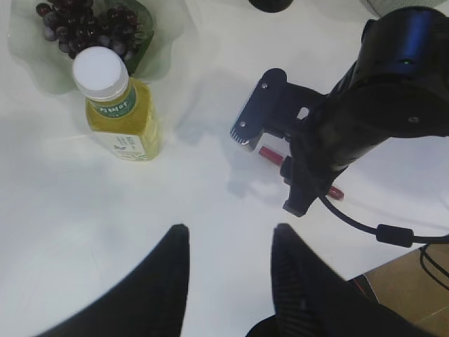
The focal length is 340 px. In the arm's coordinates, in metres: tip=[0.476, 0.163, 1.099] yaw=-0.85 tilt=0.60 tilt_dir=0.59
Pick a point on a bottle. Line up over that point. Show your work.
Bottle: at (121, 115)
Where the gripper would land: (204, 238)
Offset right in the image ≈ -0.084 m
Offset up in the image ≈ 0.112 m
Image right, in the arm's axes = (cos(yaw), sin(yaw)) = (cos(-0.85), sin(-0.85)) = (0.660, -0.751)
Image up, in the arm's axes = (-sin(yaw), cos(yaw)) = (0.751, 0.660)
Move = offset right · image right + offset up · image up = -0.084 · (0.660, -0.751) + 0.112 · (0.751, 0.660) = (0.029, 0.137) m
Goal = tip + move = (0.476, 0.163) + (0.029, 0.137) = (0.505, 0.300) m
Length of the move = √(0.029² + 0.137²) = 0.140 m
Lined up before the move (within 0.02 m)? 0.140 ≥ 0.02, so no
